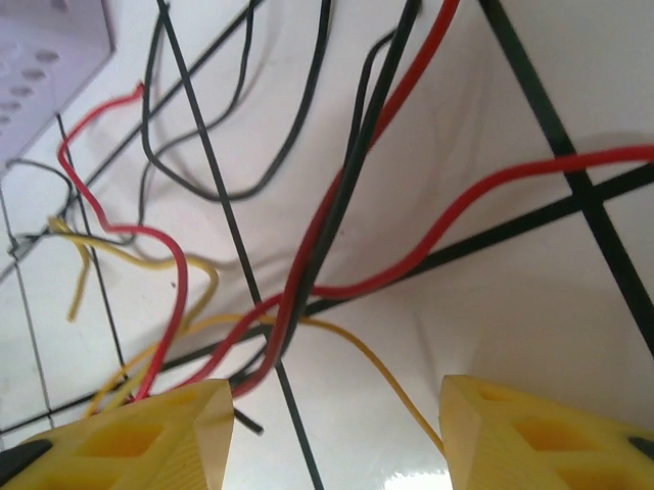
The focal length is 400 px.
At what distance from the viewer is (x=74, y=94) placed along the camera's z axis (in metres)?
0.200

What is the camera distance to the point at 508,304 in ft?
0.307

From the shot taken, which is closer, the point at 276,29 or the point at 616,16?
the point at 616,16

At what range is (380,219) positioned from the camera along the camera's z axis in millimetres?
111

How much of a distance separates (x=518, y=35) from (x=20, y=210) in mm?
289

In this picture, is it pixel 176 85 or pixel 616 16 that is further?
pixel 176 85

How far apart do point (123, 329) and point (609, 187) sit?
19.6 cm

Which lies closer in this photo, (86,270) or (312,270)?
(312,270)

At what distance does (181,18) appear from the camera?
15.4 centimetres

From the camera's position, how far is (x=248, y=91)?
13.6 centimetres

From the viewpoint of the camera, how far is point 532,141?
0.089 meters

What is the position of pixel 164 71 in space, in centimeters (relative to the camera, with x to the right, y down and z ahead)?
(-6.6, -7.2, 16.2)

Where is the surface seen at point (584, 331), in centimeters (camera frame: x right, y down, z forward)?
(5.5, 1.7, 8.5)

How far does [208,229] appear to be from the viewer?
0.497ft

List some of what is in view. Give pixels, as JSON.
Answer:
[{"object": "yellow cable", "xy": [379, 366]}, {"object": "black cable", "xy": [347, 184]}, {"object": "red cable", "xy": [299, 256]}]

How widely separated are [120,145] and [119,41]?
1.80 inches

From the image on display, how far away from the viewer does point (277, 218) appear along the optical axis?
0.132 metres

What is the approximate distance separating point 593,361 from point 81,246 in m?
0.223
